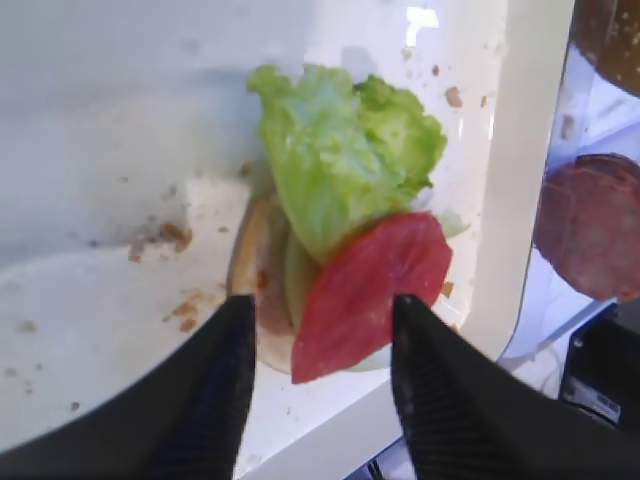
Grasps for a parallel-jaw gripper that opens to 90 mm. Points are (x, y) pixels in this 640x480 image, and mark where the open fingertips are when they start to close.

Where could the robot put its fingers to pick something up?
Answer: [[240, 339], [419, 199]]

